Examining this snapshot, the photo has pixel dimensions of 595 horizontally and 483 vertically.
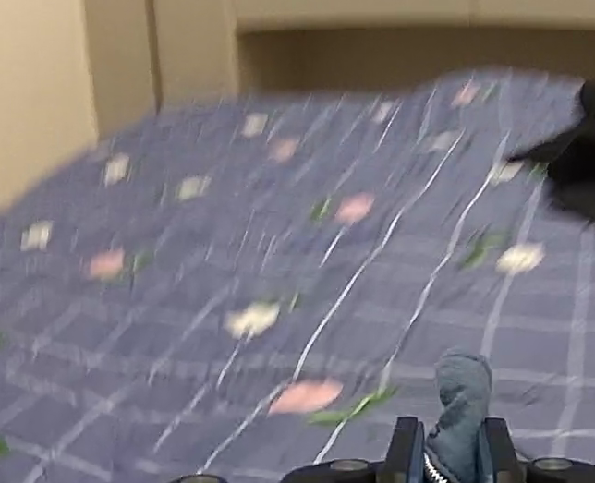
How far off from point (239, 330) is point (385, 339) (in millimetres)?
131

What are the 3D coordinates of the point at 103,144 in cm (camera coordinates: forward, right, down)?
(123.4, -36.6, -17.9)

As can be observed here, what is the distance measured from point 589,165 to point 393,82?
4.143 feet

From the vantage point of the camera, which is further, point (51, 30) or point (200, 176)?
point (51, 30)

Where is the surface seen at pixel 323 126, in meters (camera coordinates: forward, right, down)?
(1.183, 0.043, -0.198)

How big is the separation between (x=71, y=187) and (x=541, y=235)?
69.4 cm

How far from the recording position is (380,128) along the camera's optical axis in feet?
3.716

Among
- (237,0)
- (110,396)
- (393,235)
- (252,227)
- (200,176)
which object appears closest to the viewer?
(110,396)

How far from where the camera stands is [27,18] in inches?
74.06

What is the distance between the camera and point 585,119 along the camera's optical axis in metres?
0.928

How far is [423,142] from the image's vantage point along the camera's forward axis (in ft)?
3.290

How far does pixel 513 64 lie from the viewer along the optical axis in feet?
5.806

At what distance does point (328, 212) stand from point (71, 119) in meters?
1.575

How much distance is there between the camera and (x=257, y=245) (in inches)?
29.45

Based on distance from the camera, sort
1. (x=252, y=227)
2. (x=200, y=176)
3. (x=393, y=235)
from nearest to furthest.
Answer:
(x=393, y=235), (x=252, y=227), (x=200, y=176)

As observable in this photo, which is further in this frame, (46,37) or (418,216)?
(46,37)

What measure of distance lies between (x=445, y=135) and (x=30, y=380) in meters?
0.717

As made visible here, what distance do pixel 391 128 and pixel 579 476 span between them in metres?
1.061

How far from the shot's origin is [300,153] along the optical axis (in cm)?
104.9

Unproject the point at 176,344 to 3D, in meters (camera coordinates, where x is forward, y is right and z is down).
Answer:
(0.575, -0.105, 0.085)

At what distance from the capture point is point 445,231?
692 millimetres

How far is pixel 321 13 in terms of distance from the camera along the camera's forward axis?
184.2 cm

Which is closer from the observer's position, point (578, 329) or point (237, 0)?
point (578, 329)
